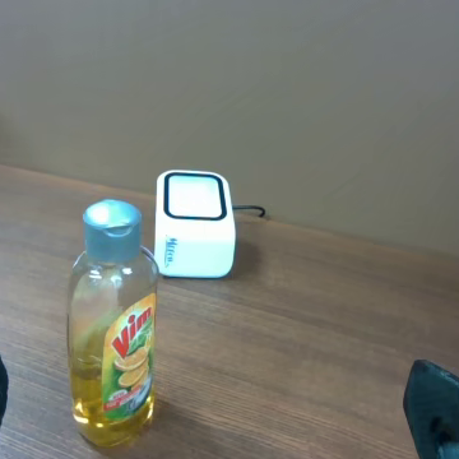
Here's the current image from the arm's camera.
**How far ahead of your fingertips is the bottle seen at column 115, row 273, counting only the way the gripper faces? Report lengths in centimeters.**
around 12.6cm

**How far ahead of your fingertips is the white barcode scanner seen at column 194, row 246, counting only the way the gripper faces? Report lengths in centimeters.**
around 33.4cm

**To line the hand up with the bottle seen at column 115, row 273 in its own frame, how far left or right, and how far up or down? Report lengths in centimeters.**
left 5.1cm, then down 4.7cm

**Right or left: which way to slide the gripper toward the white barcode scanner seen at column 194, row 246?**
left

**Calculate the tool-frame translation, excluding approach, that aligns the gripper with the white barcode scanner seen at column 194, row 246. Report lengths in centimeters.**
left 1.5cm, then down 13.6cm

